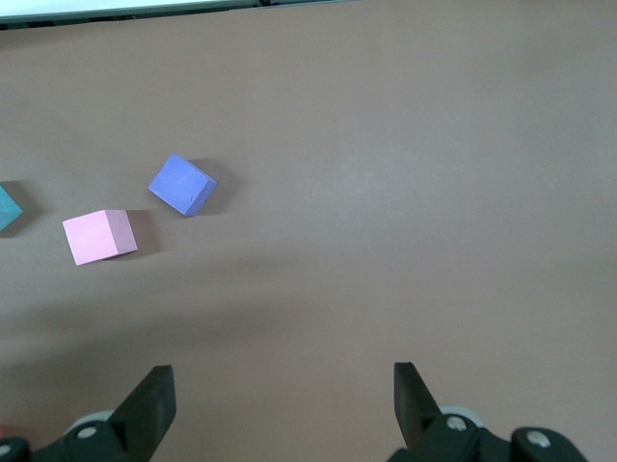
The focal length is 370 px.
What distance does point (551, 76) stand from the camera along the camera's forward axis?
0.55m

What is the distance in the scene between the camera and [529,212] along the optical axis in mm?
559

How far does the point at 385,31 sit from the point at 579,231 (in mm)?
420

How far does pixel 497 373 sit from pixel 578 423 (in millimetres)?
152

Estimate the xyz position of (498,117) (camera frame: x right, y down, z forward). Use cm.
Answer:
(28.0, -17.1, 55.2)

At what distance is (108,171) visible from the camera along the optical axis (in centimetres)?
54.7

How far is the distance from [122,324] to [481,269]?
1.796 ft

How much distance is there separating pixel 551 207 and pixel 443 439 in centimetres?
57.4

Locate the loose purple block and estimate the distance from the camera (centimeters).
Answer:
(183, 185), 49.0 centimeters

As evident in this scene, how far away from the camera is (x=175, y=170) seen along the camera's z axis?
0.49m

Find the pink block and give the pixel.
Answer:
(98, 237)

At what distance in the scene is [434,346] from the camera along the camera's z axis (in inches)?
22.33

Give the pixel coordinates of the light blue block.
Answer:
[9,207]

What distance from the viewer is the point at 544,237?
1.842 ft

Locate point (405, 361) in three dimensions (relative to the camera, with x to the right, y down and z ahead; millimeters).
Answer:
(144, 197, 568)

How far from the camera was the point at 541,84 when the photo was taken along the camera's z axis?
1.804 ft

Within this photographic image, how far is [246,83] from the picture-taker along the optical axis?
1.784 feet
